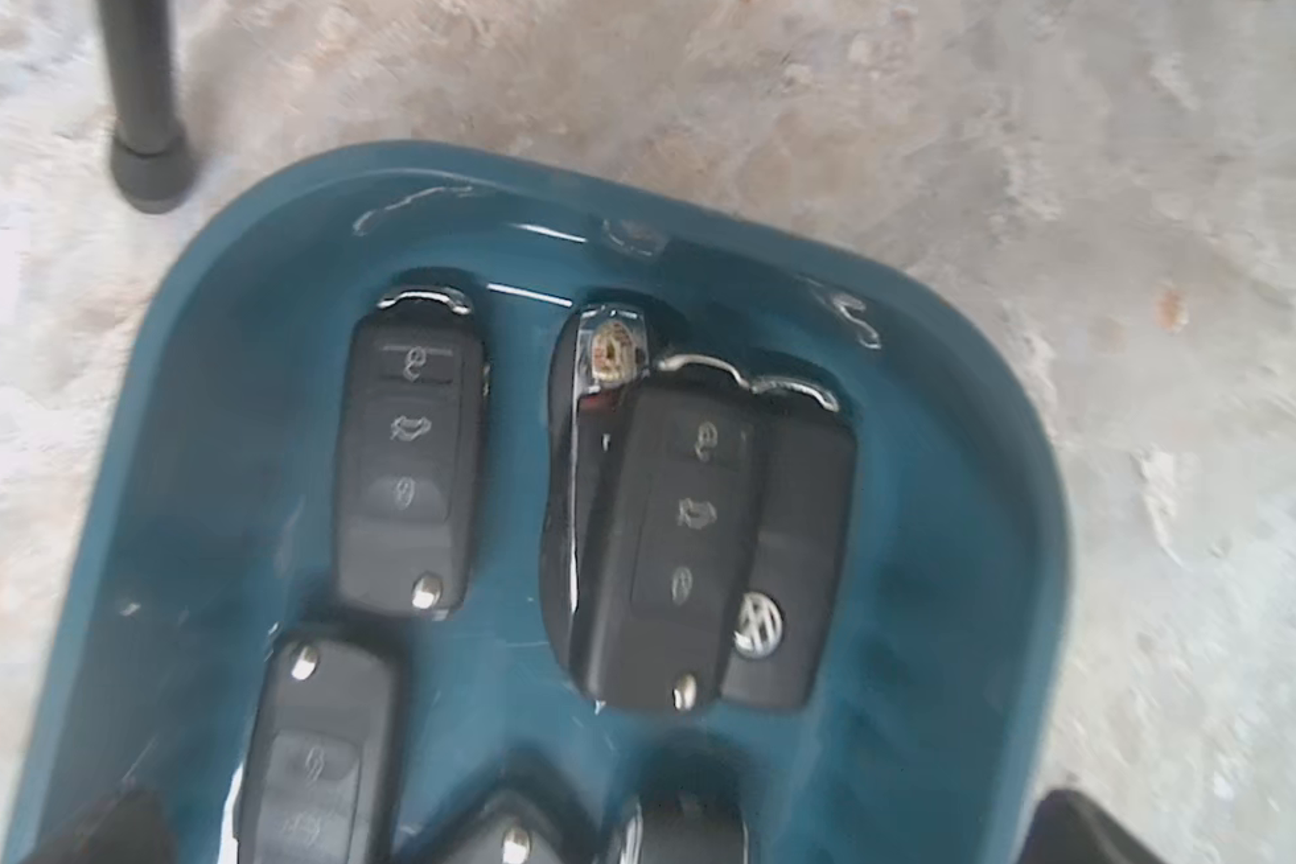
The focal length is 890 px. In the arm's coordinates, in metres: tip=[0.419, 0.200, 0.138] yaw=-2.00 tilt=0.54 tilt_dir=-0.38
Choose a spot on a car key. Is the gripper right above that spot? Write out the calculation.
Car key: at (326, 725)
Where the gripper would land: (608, 605)
Gap right in the image ≈ -0.065 m
Gap up in the image ≈ -0.031 m
Image right, in the arm's axes = (cos(yaw), sin(yaw)) = (cos(-2.00), sin(-2.00)) = (-0.416, -0.909)
Image up, in the arm's axes = (-sin(yaw), cos(yaw)) = (0.909, -0.416)
Move = gap right × image right + gap up × image up = -0.065 × (-0.416, -0.909) + (-0.031) × (0.909, -0.416) = (-0.001, 0.072) m
Goal = tip + move = (0.419, 0.200) + (-0.001, 0.072) = (0.418, 0.272) m
Distance to move = √((-0.001)² + 0.072²) = 0.072 m
Lined up (within 0.02 m)? 0.072 ≥ 0.02, so no
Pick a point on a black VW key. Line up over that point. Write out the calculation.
Black VW key: at (670, 533)
Where the gripper would land: (608, 605)
Gap right in the image ≈ 0.013 m
Gap up in the image ≈ 0.015 m
Image right, in the arm's axes = (cos(yaw), sin(yaw)) = (cos(-2.00), sin(-2.00)) = (-0.416, -0.909)
Image up, in the arm's axes = (-sin(yaw), cos(yaw)) = (0.909, -0.416)
Move = gap right × image right + gap up × image up = 0.013 × (-0.416, -0.909) + 0.015 × (0.909, -0.416) = (0.008, -0.018) m
Goal = tip + move = (0.419, 0.200) + (0.008, -0.018) = (0.427, 0.182) m
Distance to move = √(0.008² + (-0.018)²) = 0.01970 m
Lined up already (within 0.02 m)? 0.01970 < 0.02, so yes
